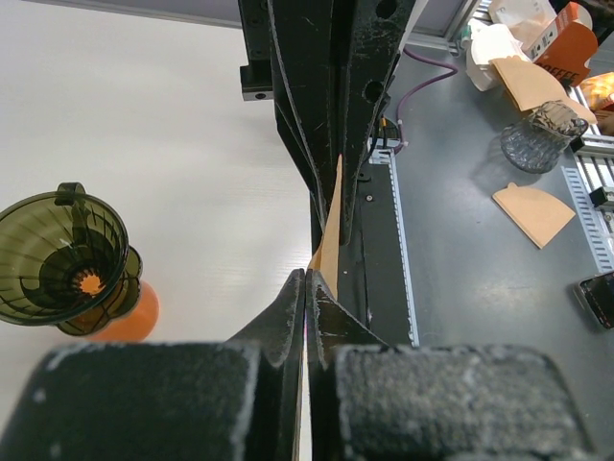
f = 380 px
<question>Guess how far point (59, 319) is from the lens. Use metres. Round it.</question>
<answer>Estimated at 0.26 m.</answer>
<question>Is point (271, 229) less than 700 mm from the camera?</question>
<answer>Yes</answer>
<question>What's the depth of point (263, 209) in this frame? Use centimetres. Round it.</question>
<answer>Looks like 55 cm.</answer>
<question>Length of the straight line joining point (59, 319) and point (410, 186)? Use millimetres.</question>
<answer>~509 mm</answer>
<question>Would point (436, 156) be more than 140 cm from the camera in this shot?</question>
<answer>No</answer>
